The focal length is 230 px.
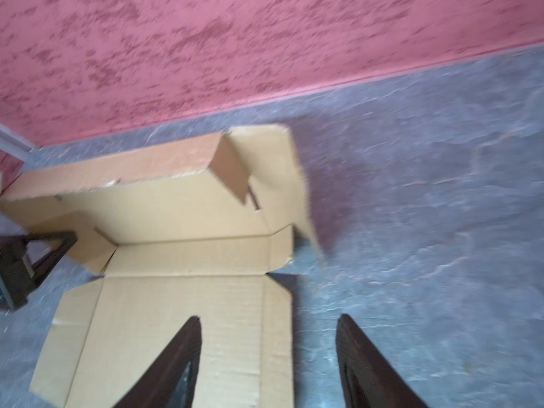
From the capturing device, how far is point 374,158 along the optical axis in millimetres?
323

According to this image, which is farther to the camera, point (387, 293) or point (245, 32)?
point (245, 32)

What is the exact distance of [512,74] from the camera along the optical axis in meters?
0.317

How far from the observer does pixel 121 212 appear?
0.295m

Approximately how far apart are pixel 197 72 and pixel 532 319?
20.96 inches

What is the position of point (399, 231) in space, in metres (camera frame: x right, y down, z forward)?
(0.150, 0.030, 0.275)

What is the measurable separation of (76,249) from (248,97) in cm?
37.6

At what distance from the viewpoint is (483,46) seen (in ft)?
1.157

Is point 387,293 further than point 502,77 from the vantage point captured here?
No

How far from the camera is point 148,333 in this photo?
30.2cm

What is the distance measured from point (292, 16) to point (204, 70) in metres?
0.175

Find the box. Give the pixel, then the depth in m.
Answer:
(172, 318), 0.301 m

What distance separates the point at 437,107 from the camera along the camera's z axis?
329 millimetres

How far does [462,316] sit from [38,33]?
0.696m

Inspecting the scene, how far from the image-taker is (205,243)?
33.7 cm

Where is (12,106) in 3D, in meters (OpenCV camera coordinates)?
(-0.612, -0.216, 0.515)

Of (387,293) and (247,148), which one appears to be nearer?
(247,148)

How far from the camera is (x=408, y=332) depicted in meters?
0.235
